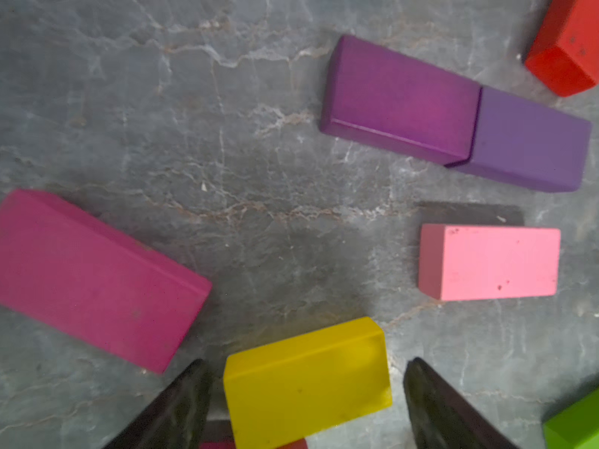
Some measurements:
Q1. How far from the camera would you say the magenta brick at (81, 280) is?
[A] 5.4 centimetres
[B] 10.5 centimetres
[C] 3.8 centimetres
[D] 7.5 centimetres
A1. D

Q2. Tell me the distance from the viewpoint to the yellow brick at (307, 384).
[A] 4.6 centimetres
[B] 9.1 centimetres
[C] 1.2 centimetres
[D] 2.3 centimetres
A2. B

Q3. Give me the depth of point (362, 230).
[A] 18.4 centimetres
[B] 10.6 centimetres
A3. B

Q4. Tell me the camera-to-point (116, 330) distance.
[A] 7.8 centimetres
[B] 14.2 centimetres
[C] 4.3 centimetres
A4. A

